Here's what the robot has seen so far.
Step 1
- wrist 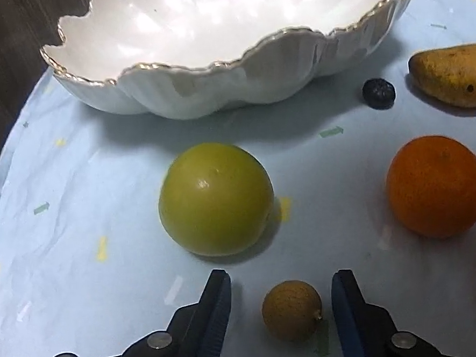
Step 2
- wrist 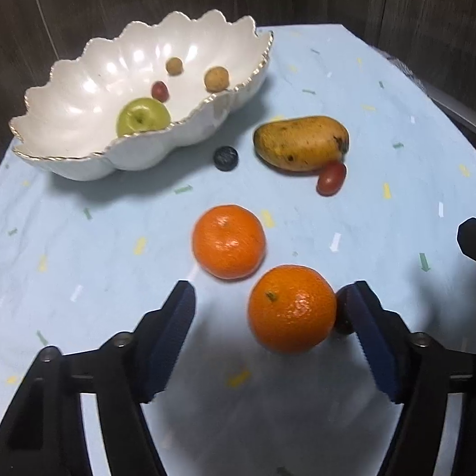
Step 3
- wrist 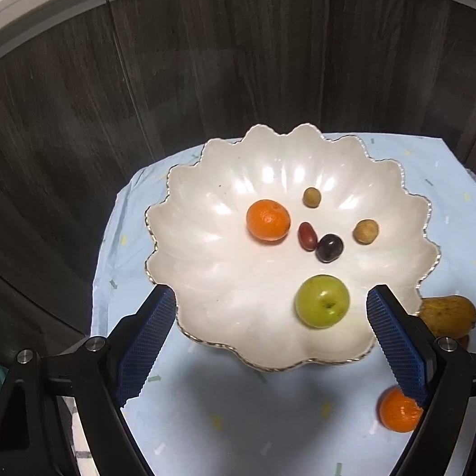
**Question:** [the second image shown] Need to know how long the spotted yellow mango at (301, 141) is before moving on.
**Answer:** 0.074 metres

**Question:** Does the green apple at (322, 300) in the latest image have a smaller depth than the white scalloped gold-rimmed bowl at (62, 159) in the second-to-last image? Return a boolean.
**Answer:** false

